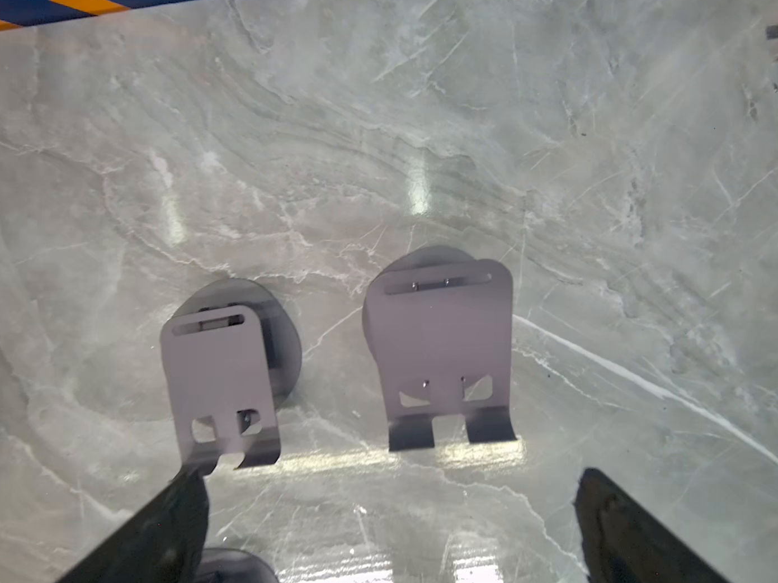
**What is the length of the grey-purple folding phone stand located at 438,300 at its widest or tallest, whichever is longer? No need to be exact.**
About 94mm.

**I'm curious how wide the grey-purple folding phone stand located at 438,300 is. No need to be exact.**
About 61mm.

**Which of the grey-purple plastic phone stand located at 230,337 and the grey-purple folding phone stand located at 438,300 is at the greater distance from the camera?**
The grey-purple plastic phone stand.

